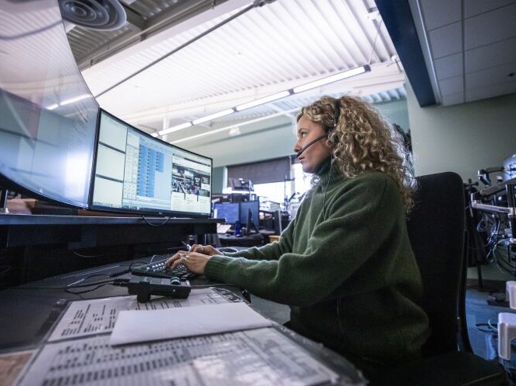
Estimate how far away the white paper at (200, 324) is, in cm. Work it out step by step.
Edge pixels: (109, 339), (270, 320)
True size ≈ 25.8 cm
Apparent size = √((270 - 109)² + (339 - 320)²) = 162 px
Focal length ≈ 270 px
Distance = focal length · true size / apparent size = 270 · 25.8 / 162 = 43.0 cm
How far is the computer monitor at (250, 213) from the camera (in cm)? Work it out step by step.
Edge pixels: (257, 199), (257, 227)
True size ≈ 34.2 cm
Apparent size = 227 - 199 = 28 px
Distance = focal length · true size / apparent size = 270 · 34.2 / 28 = 329.8 cm
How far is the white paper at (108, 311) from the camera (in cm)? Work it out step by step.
Edge pixels: (52, 329), (242, 299)
True size ≈ 37.4 cm
Apparent size = √((242 - 52)² + (329 - 299)²) = 192 px
Distance = focal length · true size / apparent size = 270 · 37.4 / 192 = 52.6 cm
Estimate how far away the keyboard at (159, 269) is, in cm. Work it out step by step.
Edge pixels: (130, 270), (196, 275)
True size ≈ 19.8 cm
Apparent size = √((196 - 130)² + (275 - 270)²) = 66 px
Distance = focal length · true size / apparent size = 270 · 19.8 / 66 = 81.0 cm
